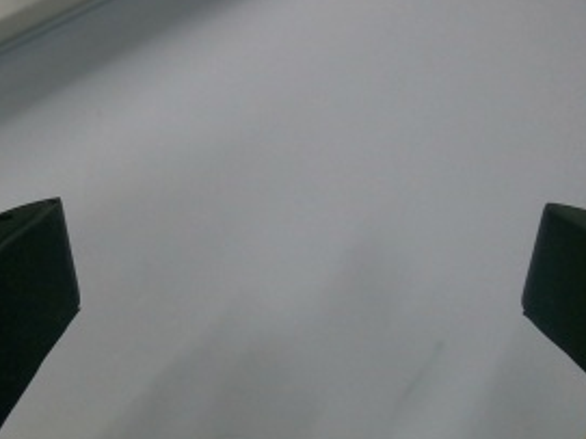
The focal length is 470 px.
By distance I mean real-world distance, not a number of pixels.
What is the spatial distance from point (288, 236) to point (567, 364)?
0.305ft

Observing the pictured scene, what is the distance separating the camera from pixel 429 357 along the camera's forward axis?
140 mm

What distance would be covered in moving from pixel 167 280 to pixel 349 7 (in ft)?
0.55

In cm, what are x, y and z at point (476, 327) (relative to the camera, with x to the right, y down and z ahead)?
(5.6, 3.3, 14.7)

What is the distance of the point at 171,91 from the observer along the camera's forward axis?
0.19 metres

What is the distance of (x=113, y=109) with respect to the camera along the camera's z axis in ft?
0.61

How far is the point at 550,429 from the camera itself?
13.2cm

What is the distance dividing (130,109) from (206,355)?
0.11 metres

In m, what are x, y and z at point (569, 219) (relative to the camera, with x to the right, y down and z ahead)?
(0.048, 0.000, 0.084)

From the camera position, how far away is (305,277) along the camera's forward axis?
15.1 cm

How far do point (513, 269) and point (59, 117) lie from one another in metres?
0.18

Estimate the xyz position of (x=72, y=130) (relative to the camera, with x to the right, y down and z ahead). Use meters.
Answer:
(-0.085, -0.034, 0.177)

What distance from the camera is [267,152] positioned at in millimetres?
179

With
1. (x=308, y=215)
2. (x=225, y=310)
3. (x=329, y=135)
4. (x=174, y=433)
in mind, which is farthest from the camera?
(x=329, y=135)

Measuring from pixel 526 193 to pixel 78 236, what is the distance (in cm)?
16.1

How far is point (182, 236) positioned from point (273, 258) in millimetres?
31

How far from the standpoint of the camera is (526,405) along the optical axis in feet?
0.44

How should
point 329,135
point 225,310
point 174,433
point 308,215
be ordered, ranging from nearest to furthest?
point 174,433 < point 225,310 < point 308,215 < point 329,135

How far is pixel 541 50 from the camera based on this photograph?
229 mm

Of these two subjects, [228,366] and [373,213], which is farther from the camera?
[373,213]

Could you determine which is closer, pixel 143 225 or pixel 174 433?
pixel 174 433

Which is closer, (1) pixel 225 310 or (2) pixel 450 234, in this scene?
(1) pixel 225 310

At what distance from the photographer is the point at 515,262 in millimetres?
161
